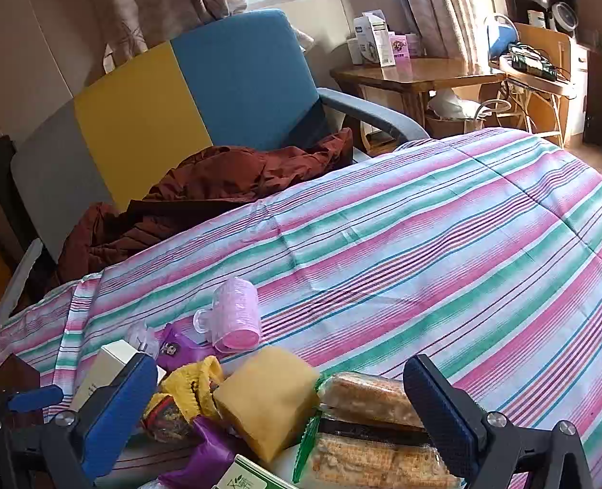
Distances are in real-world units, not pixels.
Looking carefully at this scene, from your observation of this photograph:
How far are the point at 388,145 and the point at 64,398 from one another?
1.470m

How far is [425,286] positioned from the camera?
0.856 ft

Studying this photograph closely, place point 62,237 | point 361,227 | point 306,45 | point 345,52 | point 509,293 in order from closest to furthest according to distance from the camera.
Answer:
1. point 509,293
2. point 361,227
3. point 62,237
4. point 306,45
5. point 345,52

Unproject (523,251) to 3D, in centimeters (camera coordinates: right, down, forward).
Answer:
(24.4, 0.1, 25.6)

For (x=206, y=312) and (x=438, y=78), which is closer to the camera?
(x=206, y=312)

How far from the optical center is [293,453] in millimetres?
158

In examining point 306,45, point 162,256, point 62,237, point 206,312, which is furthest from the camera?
point 306,45

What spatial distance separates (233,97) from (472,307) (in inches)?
33.60

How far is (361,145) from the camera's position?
128.9 centimetres

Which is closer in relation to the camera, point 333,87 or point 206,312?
point 206,312

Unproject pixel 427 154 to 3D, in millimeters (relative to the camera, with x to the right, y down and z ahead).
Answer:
(210, -152, 442)

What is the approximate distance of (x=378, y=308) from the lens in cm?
25.7

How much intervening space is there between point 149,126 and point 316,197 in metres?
0.680

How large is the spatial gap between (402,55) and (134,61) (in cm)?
100.7

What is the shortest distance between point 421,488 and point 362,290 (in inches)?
7.25

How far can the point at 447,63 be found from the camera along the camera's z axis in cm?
96.1

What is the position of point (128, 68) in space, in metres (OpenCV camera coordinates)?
(-0.530, -0.580, 0.699)

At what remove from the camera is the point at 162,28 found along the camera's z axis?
762 millimetres

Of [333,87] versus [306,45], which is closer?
[306,45]

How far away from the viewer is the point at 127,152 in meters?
0.787

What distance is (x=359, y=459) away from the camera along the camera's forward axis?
136mm

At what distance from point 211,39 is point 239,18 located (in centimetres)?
11.8

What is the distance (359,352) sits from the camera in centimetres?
22.8
